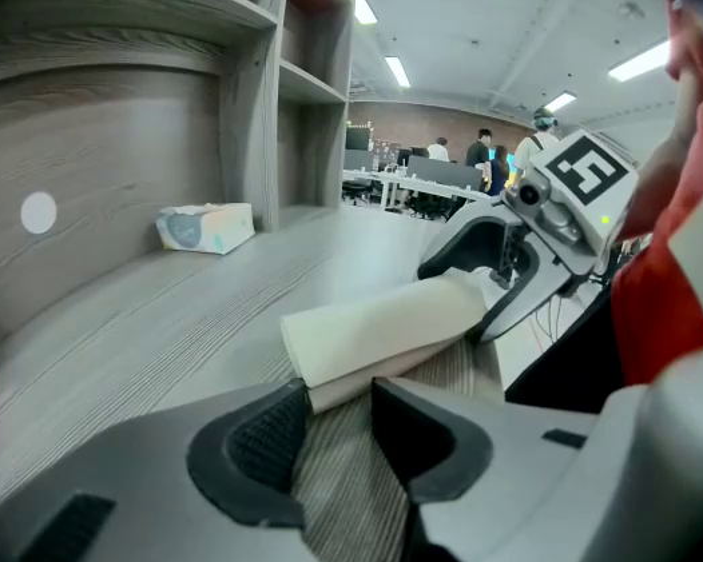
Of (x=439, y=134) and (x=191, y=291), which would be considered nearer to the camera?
(x=191, y=291)

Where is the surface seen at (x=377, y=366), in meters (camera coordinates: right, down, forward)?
(0.017, 0.054, 0.121)

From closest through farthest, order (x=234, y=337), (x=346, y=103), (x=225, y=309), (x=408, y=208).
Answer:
(x=234, y=337) < (x=225, y=309) < (x=346, y=103) < (x=408, y=208)

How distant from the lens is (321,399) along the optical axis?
0.108m

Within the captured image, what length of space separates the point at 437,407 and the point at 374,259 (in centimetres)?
22.1

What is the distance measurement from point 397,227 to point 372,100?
5010 millimetres

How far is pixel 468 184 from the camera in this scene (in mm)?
1843

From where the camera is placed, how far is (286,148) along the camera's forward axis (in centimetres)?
42.8

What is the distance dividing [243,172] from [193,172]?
8.9 cm

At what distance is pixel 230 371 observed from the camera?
0.114 meters

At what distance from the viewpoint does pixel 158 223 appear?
0.210 meters

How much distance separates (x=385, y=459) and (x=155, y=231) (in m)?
0.391

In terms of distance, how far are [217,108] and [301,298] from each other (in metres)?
0.371

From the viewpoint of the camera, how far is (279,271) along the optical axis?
0.730 feet

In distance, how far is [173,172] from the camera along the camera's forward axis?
0.222 m

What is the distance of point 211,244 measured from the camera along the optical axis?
22.5 cm

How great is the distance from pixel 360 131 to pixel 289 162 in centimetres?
216.4

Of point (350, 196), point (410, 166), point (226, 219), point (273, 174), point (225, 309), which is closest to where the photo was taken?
point (225, 309)

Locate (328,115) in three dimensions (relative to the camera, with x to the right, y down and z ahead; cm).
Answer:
(-5.1, -41.4, 41.3)

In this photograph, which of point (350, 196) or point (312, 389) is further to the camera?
point (350, 196)

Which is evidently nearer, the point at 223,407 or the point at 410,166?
the point at 223,407

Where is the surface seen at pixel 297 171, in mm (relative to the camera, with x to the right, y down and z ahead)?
(-144, -300, 493)

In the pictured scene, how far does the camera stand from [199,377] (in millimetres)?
104
